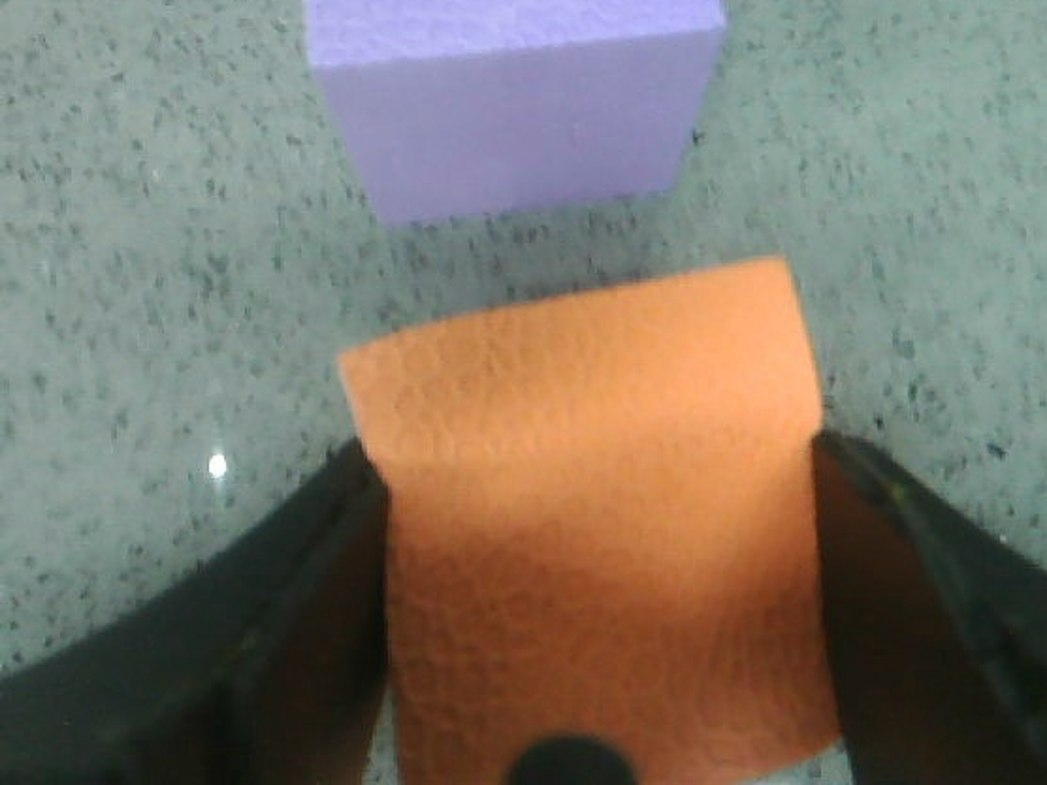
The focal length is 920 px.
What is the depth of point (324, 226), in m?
0.184
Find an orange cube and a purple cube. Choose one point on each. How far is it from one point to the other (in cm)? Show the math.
Orange cube: pixel (605, 524), depth ≈ 10.8 cm
Purple cube: pixel (509, 51), depth ≈ 13.2 cm
Gap across the image ≈ 6.3 cm
Depth gap = 13.2 − 10.8 = 2.4 cm
Straight-line distance = √(gap across the image² + depth gap²) = √(6.3² + 2.4²) = 6.7 cm
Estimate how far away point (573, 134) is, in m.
0.159
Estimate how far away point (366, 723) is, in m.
0.101
